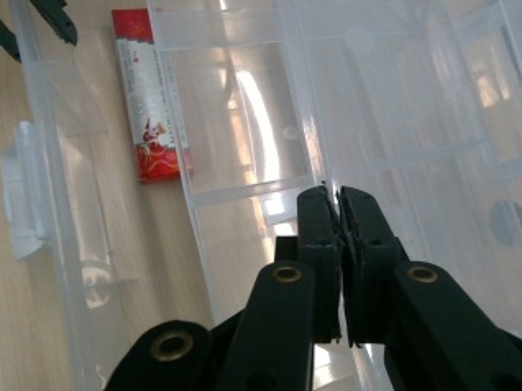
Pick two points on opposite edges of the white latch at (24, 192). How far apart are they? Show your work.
Actual size ≈ 7.1 cm
Endpoints: (17, 131), (32, 256)
Apparent size = √((32 - 17)² + (256 - 131)²) = 126 px
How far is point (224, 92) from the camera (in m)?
0.305
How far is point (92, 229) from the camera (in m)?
0.264
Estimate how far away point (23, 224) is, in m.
0.206
